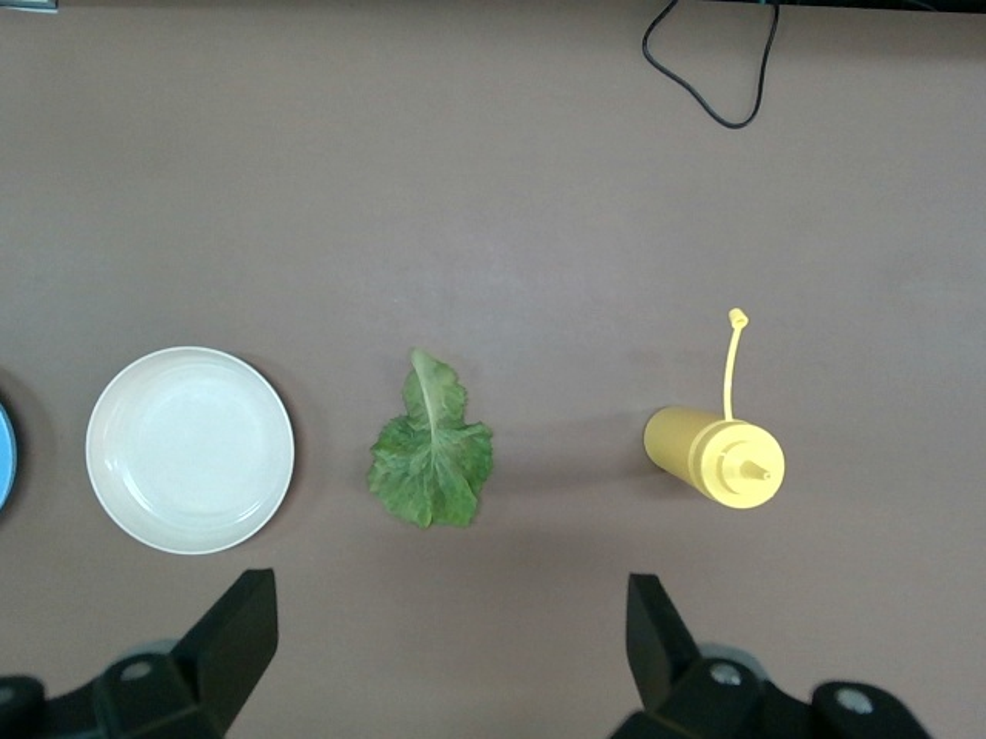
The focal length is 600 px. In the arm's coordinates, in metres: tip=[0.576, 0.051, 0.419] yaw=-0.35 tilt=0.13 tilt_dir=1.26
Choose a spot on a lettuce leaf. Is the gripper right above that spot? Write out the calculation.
Lettuce leaf: at (432, 462)
Spot straight below the gripper: (484, 439)
Offset right in the image ≈ -0.049 m
Offset up in the image ≈ -0.020 m
Image right, in the arm's axes = (cos(yaw), sin(yaw)) = (cos(-0.35), sin(-0.35)) = (0.939, -0.343)
Image up, in the arm's axes = (-sin(yaw), cos(yaw)) = (0.343, 0.939)
Move = offset right × image right + offset up × image up = -0.049 × (0.939, -0.343) + (-0.020) × (0.343, 0.939) = (-0.053, -0.002) m
Target = tip + move = (0.576, 0.051) + (-0.053, -0.002) = (0.523, 0.049) m
Distance to move = √((-0.053)² + (-0.002)²) = 0.053 m
Lined up (within 0.02 m)? 0.053 ≥ 0.02, so no
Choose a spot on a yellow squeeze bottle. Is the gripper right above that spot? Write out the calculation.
Yellow squeeze bottle: at (707, 458)
Spot straight below the gripper: (484, 439)
Offset right in the image ≈ 0.162 m
Offset up in the image ≈ -0.001 m
Image right, in the arm's axes = (cos(yaw), sin(yaw)) = (cos(-0.35), sin(-0.35)) = (0.939, -0.343)
Image up, in the arm's axes = (-sin(yaw), cos(yaw)) = (0.343, 0.939)
Move = offset right × image right + offset up × image up = 0.162 × (0.939, -0.343) + (-0.001) × (0.343, 0.939) = (0.152, -0.057) m
Target = tip + move = (0.576, 0.051) + (0.152, -0.057) = (0.728, -0.006) m
Distance to move = √(0.152² + (-0.057)²) = 0.162 m
Lined up (within 0.02 m)? 0.162 ≥ 0.02, so no
